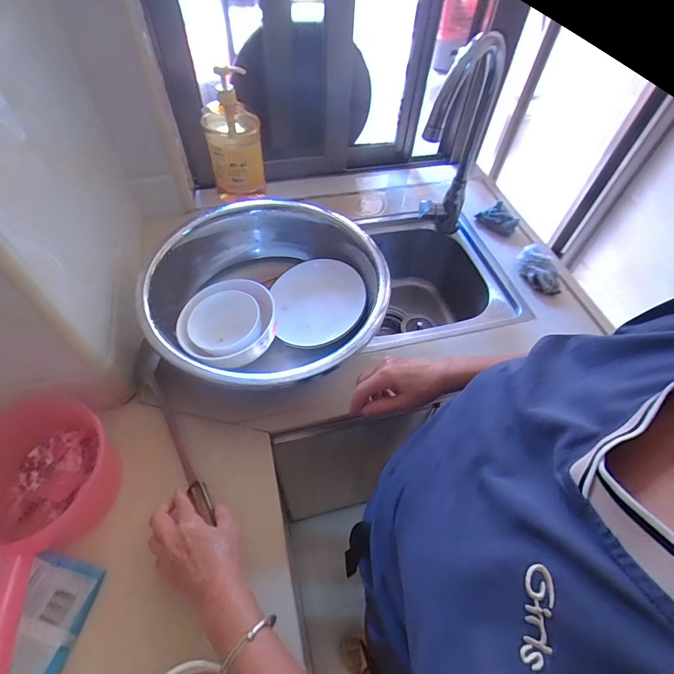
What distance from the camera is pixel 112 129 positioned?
0.69 m

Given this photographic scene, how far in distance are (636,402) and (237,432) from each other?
1.591ft

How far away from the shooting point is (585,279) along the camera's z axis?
1.60m

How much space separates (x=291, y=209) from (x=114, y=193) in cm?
39.2

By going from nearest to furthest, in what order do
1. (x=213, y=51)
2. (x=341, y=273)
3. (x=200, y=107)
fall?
(x=341, y=273) < (x=200, y=107) < (x=213, y=51)

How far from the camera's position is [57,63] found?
0.61 m

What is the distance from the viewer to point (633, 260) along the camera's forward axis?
149.2 centimetres

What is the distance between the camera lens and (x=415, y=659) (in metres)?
0.23

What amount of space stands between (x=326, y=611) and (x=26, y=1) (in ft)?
4.72

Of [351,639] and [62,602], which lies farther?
[351,639]

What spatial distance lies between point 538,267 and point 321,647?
111.7cm

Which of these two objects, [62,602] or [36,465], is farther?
[36,465]

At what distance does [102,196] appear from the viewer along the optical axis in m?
0.79

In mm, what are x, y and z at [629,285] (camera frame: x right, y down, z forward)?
(1172, -208, 1535)

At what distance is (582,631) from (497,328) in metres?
0.61

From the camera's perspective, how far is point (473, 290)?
3.182 ft

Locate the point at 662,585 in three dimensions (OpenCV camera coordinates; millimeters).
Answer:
(129, 98, 151)

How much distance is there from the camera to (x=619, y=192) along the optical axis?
139.0cm

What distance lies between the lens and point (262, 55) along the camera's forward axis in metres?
0.83

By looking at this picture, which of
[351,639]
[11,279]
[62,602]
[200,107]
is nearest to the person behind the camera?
[11,279]

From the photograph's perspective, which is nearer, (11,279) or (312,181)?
(11,279)

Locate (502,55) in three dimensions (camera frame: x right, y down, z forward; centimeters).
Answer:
(25.8, -44.0, 59.7)

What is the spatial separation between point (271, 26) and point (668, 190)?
1388 mm
